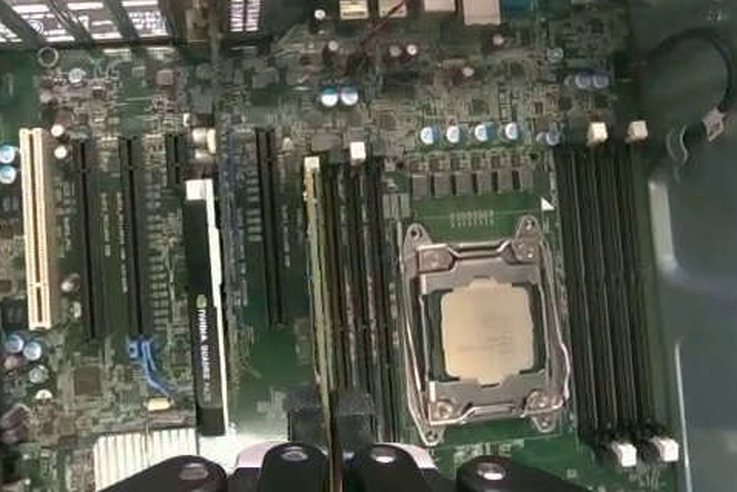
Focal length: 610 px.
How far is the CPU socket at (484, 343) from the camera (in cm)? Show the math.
True size: about 8.1 cm
Edges: (474, 243), (492, 418)
Size in the image = sqrt((492 - 474)^2 + (418 - 243)^2) = 176 px
Depth = focal length * true size / size in the image = 610 * 8.1 / 176 = 28.1 cm
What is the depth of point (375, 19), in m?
0.282
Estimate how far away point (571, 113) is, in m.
0.298
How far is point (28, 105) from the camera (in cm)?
27.5
